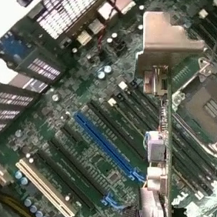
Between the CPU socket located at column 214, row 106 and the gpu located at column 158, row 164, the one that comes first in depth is the gpu.
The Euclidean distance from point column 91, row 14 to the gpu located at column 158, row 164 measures 217 millimeters.
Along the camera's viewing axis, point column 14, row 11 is 201 millimeters out.
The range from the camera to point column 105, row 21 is 322 millimeters.
